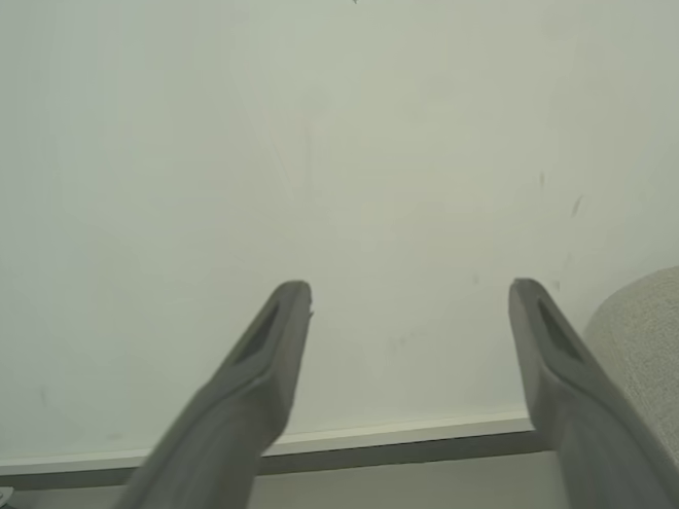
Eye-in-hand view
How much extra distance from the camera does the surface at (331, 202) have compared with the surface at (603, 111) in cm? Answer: 11.5 centimeters more distance.
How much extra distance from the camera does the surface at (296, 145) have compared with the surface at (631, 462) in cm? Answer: 48.0 centimeters more distance.
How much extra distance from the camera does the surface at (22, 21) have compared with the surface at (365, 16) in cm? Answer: 9.3 centimeters more distance.
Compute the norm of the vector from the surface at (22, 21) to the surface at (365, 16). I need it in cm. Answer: approx 36.8 centimeters
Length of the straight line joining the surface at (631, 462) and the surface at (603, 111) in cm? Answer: About 47.0 centimeters, straight-line.
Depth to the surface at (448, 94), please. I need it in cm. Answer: It's about 47.9 centimeters away.
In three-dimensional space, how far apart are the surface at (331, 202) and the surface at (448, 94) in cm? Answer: It comes to 17.3 centimeters.
